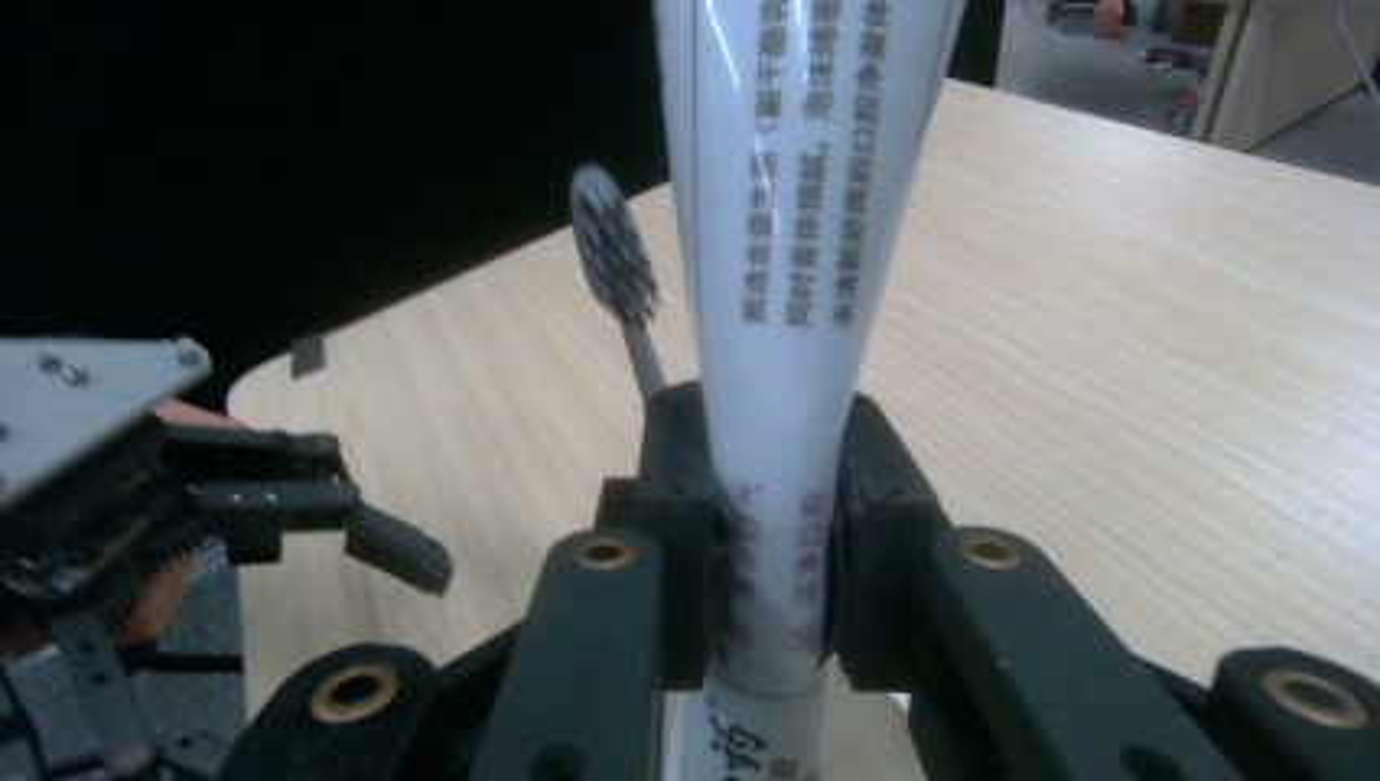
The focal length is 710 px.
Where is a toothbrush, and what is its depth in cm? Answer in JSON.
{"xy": [616, 261], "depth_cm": 13.8}
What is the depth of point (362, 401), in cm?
39.9
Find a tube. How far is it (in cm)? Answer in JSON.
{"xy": [802, 79], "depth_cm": 6.1}
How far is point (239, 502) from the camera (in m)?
0.223
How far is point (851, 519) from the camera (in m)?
0.077
